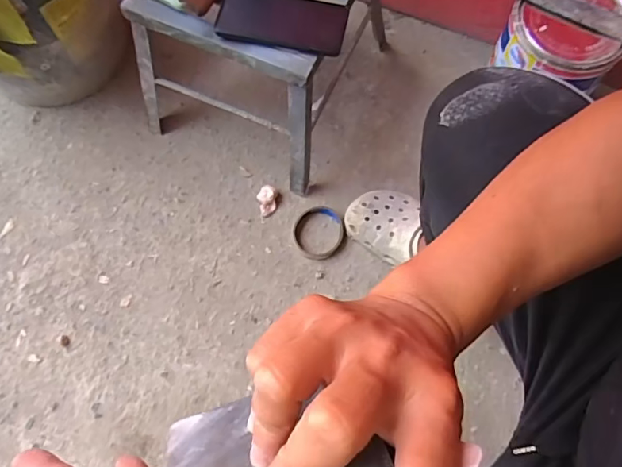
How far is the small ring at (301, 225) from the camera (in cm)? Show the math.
Edges: (319, 206), (319, 260)
Actual span: about 8.8 cm
Span in pixels = 260 - 206 = 54 px
Focal length: about 490 px
Depth = focal length * actual span / span in pixels = 490 * 8.8 / 54 = 79.9 cm
